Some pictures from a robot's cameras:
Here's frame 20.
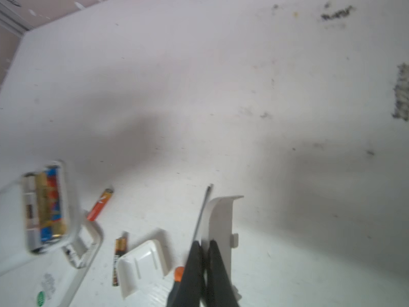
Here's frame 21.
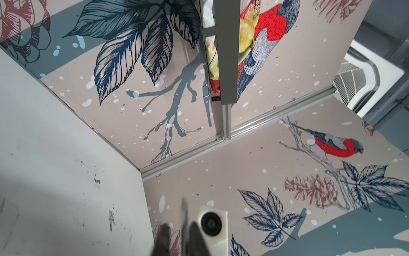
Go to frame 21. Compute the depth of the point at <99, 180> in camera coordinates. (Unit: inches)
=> Roughly 17.1 inches.
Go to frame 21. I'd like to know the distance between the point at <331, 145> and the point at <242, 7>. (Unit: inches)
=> It's about 27.2 inches.
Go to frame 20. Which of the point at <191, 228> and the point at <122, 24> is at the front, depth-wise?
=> The point at <191, 228> is closer.
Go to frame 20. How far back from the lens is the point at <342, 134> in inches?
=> It's about 5.6 inches away.
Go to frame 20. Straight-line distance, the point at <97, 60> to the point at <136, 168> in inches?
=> Looks like 9.2 inches.
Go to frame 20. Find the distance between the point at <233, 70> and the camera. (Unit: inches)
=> Roughly 7.8 inches from the viewpoint.
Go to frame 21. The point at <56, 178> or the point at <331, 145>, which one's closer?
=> The point at <56, 178>, it seems.
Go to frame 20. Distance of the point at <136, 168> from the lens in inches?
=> The point at <136, 168> sits about 8.7 inches away.
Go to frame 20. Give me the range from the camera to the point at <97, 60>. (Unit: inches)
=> Somewhere near 12.5 inches.
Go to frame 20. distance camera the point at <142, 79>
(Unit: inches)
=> The camera is 10.0 inches from the point at <142, 79>.
